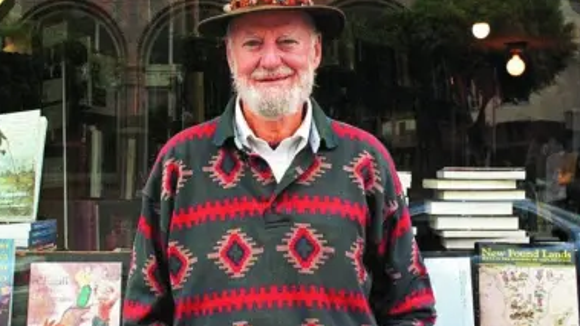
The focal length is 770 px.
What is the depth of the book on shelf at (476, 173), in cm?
328.9
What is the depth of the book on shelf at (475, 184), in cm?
322.3
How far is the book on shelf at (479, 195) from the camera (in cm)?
319.1
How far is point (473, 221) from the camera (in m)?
3.119
